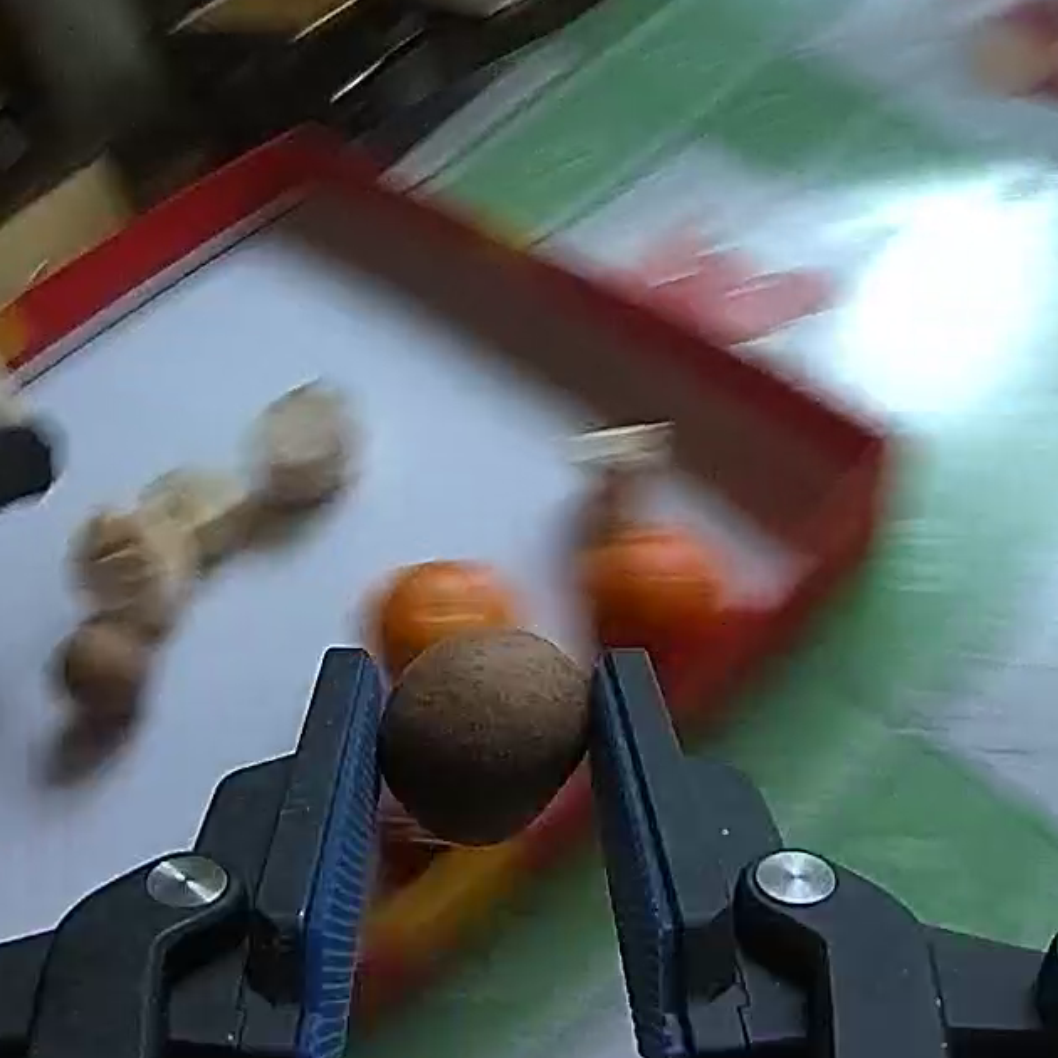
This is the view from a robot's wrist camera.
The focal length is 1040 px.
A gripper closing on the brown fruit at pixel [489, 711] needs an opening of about 2 cm.
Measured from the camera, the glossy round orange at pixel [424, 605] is 20 cm away.
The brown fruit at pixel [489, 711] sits 11 cm from the camera.
